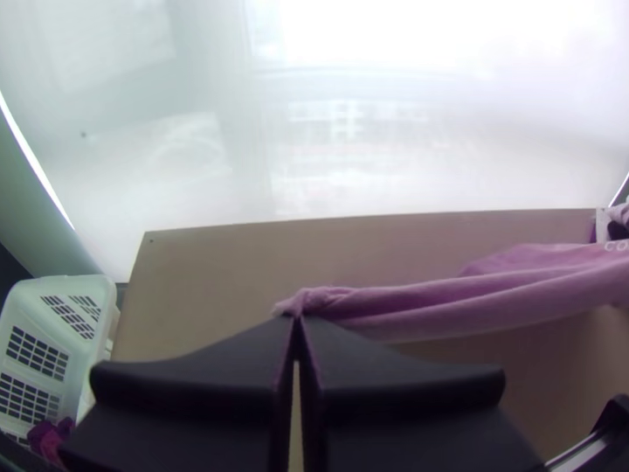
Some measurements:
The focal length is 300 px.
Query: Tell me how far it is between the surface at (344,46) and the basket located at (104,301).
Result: 0.585 m
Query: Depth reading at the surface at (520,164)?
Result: 0.629 m
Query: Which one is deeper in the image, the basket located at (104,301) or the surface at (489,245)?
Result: The surface at (489,245)
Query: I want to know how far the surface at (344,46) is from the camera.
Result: 0.440 m
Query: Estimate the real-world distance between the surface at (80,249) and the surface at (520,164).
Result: 1.302 m
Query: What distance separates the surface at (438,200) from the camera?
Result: 0.711 m
